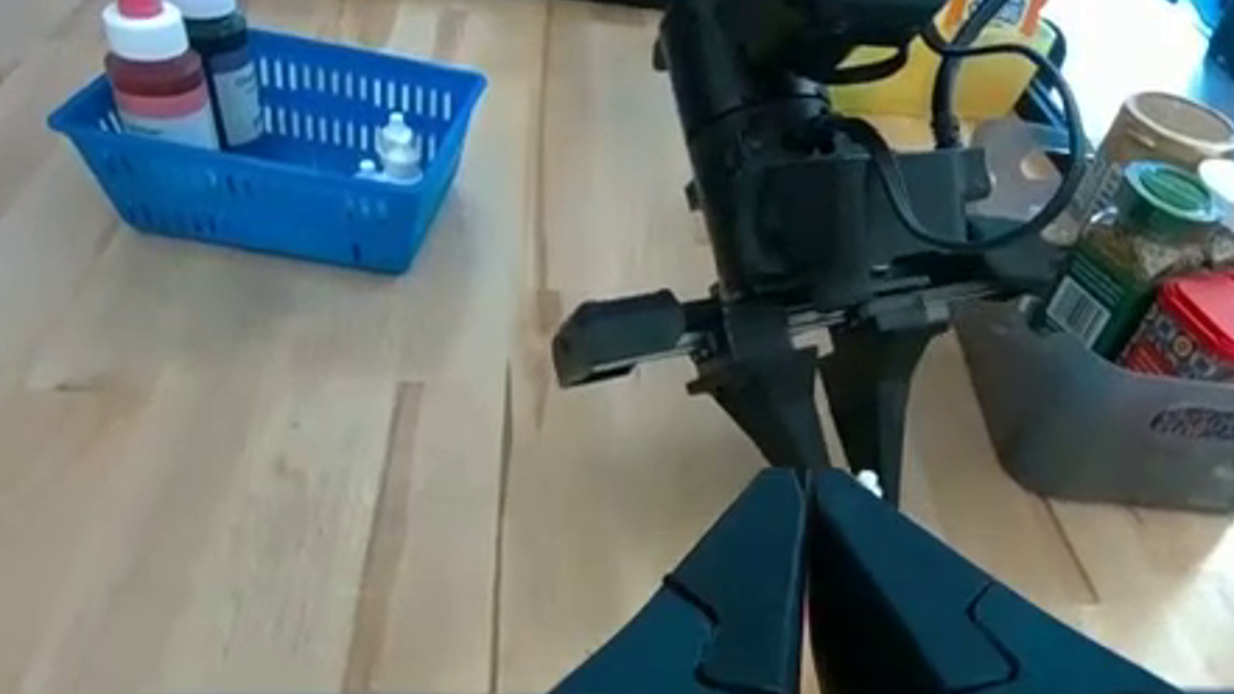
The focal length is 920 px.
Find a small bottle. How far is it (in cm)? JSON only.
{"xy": [152, 60], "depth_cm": 35.8}
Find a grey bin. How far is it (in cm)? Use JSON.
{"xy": [1109, 435], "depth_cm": 36.5}
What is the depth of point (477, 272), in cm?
43.4
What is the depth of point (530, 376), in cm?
39.2
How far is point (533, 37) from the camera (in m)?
0.626
